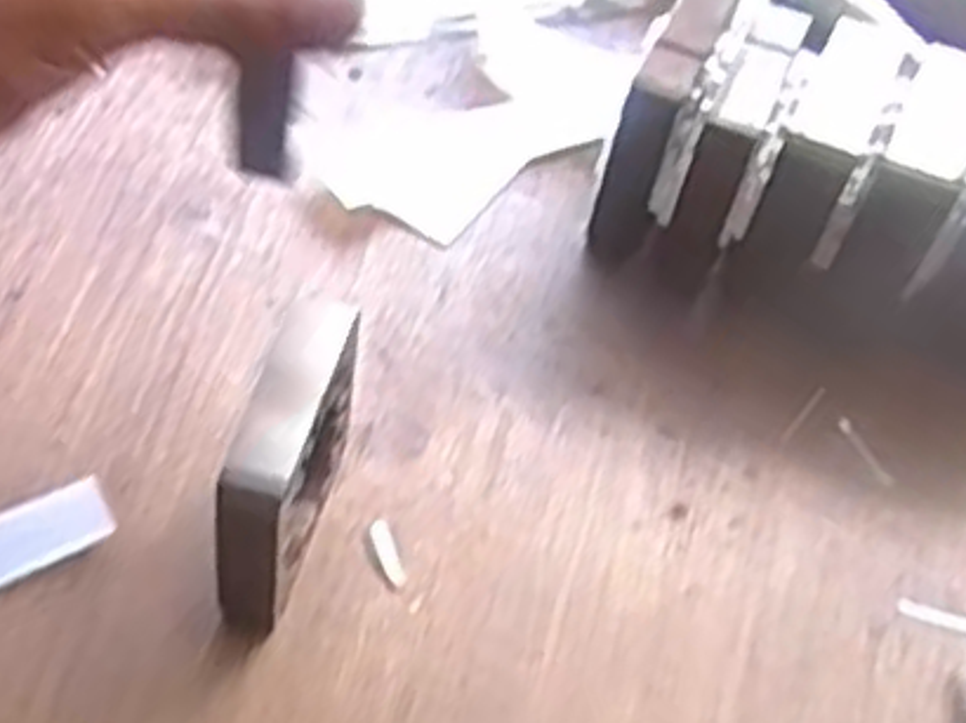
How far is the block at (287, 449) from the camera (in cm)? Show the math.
Opposite edges: (351, 305), (228, 629)
True span: about 10.2 cm
Span in the image = sqrt((351 - 228)^2 + (629 - 305)^2) = 347 px
Focal length: about 1350 px
Distance = focal length * true span / span in the image = 1350 * 10.2 / 347 = 39.7 cm
